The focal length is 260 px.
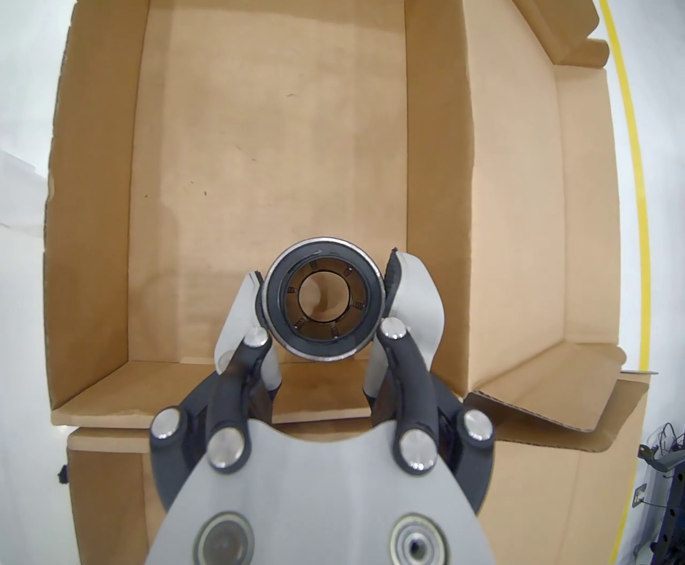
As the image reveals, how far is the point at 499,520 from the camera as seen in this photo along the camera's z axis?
15.9cm

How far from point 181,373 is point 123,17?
23.6 centimetres

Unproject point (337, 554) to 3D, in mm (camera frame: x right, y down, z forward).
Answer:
(1, 50, 43)

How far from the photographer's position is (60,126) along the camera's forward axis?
0.365ft

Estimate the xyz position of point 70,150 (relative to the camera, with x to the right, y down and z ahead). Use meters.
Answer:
(-0.133, -0.064, 0.119)

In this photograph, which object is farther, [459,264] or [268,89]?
[268,89]

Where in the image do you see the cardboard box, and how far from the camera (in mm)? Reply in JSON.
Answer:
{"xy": [267, 161], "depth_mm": 186}

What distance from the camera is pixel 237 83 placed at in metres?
0.181

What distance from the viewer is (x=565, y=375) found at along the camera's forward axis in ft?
0.572

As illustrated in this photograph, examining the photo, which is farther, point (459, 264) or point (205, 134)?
point (205, 134)

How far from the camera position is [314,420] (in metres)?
0.130

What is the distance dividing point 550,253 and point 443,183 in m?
0.145

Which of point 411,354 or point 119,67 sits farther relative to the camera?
point 119,67

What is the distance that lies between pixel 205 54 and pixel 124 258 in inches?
6.24

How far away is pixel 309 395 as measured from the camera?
141mm

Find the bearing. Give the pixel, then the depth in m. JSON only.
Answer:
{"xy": [325, 345], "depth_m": 0.106}

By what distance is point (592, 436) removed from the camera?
12.0 cm

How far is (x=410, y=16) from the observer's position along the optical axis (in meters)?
0.191

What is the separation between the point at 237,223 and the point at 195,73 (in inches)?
4.53
